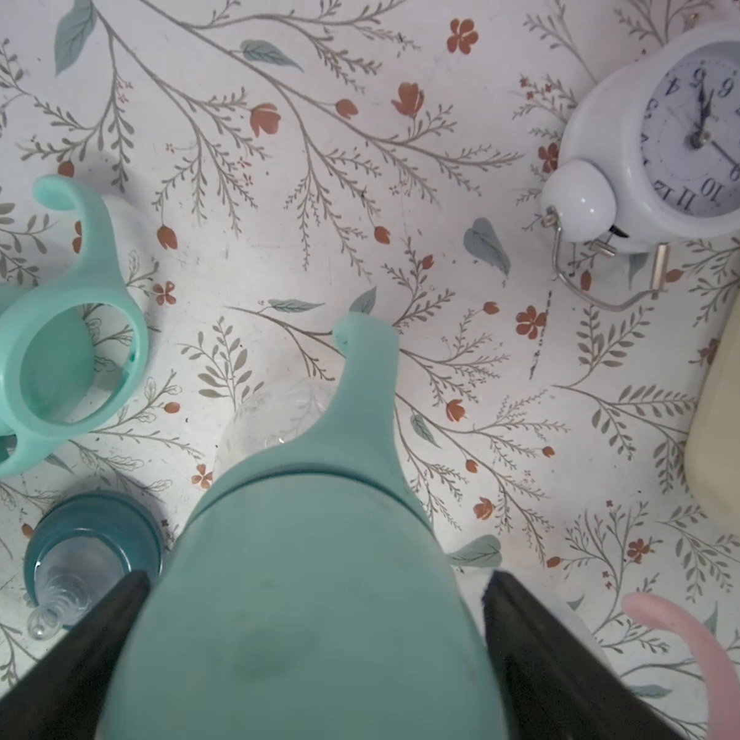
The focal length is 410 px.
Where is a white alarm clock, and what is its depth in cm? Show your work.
Location: (688, 134)
Edge pixels: (628, 66), (723, 233)
Size in pixels = sqrt((723 - 628)^2 + (233 - 66)^2) = 192 px
Real size ≈ 8.2 cm
Depth = focal length * real size / size in pixels = 410 * 8.2 / 192 = 17.5 cm
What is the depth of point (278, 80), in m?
0.209
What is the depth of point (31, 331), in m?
0.157
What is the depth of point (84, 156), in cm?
20.7
